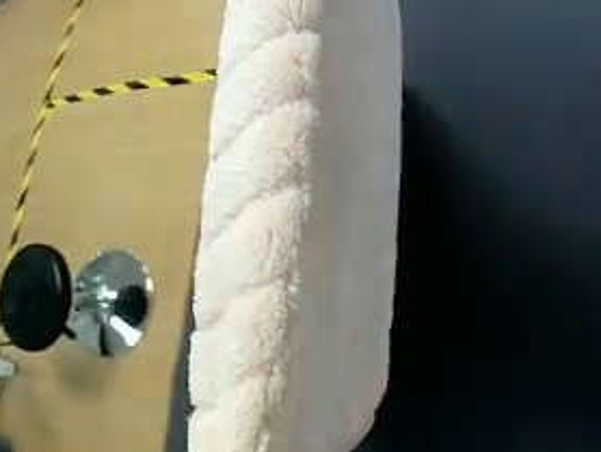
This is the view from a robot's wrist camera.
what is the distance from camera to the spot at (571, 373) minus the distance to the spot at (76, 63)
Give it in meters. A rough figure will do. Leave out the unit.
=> -1.3
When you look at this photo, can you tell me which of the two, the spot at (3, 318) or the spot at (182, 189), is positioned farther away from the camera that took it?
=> spot at (182, 189)
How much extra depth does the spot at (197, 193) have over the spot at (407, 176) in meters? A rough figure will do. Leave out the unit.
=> 0.9
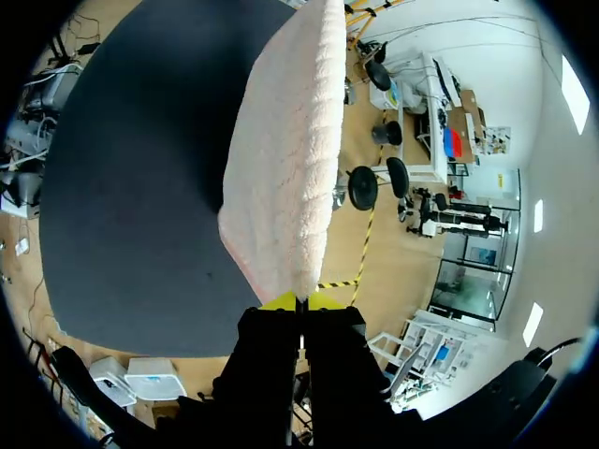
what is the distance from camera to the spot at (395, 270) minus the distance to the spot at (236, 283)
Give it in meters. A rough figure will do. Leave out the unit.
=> 1.9
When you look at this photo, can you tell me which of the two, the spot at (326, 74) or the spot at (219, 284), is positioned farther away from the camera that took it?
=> spot at (219, 284)
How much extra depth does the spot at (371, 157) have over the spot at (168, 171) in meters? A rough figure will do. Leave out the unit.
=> 1.4
